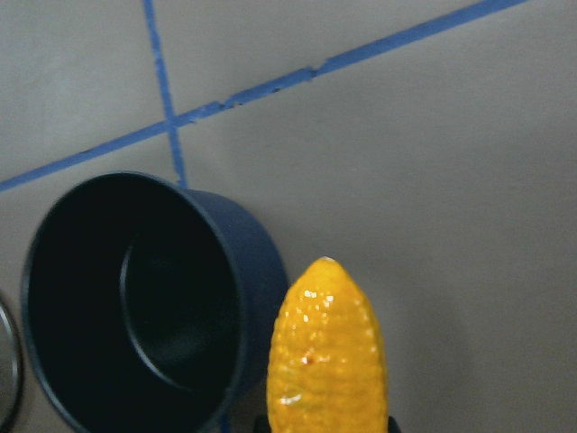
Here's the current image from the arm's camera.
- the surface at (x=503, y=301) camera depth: 25.7 cm
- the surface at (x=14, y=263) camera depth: 42.0 cm
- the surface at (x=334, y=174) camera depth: 29.9 cm
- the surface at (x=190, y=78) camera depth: 34.6 cm
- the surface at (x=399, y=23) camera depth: 28.4 cm
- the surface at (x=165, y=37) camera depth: 35.7 cm
